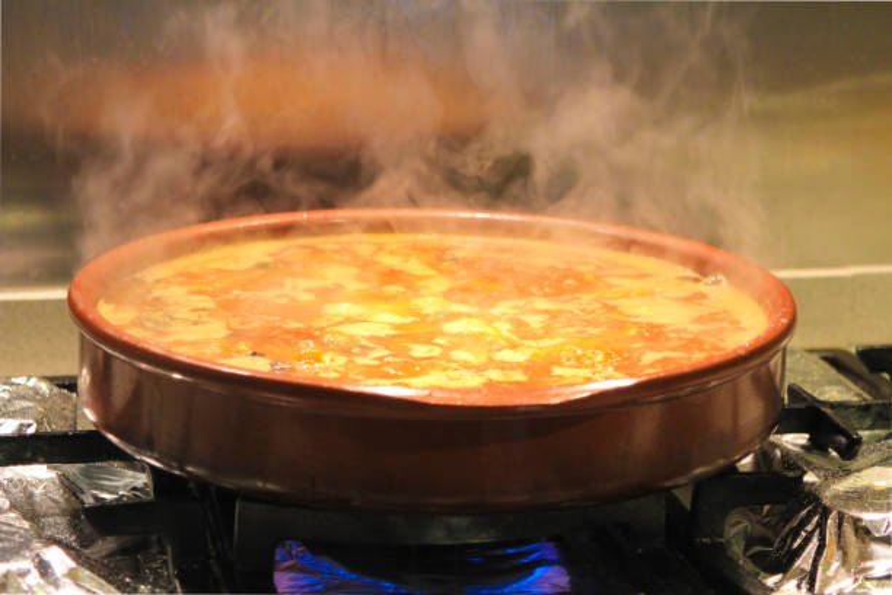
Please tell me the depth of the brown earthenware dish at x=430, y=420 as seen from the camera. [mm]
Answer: 619 millimetres
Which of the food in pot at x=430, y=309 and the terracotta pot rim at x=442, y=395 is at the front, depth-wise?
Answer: The terracotta pot rim
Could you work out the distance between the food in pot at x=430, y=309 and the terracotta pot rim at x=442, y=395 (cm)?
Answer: 17.5 centimetres
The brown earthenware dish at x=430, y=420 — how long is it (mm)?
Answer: 284 millimetres
